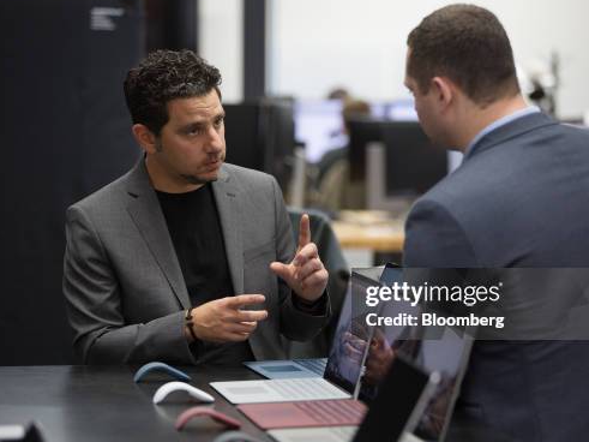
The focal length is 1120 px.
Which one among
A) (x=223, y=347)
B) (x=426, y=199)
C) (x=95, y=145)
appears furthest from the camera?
(x=95, y=145)

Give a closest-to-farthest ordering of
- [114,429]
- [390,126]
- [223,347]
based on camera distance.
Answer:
[114,429]
[223,347]
[390,126]

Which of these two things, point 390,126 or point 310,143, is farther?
point 310,143

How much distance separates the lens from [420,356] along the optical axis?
1.66 meters

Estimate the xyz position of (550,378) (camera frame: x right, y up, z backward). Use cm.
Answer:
(45, -28, -198)

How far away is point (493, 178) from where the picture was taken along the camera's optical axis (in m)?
2.05

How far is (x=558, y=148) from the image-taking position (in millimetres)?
2110

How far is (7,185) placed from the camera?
344cm

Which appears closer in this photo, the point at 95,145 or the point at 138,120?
the point at 138,120

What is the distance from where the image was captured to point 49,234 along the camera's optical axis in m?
3.46

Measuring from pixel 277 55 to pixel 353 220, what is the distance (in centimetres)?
332

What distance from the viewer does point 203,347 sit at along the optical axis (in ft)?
8.37

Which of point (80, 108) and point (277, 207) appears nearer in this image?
point (277, 207)

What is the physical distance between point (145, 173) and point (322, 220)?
782 millimetres

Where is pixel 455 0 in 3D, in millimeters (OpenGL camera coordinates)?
(1435, 1966, -10031)

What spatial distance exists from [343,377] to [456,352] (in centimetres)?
43

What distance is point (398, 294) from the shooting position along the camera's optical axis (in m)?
1.85

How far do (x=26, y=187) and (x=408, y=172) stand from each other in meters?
3.51

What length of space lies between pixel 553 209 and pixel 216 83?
95 cm

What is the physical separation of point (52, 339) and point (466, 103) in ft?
5.78

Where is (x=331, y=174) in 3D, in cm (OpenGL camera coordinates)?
(24, 29, -715)

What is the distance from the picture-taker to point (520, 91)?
2280 millimetres

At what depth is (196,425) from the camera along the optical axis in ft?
5.63
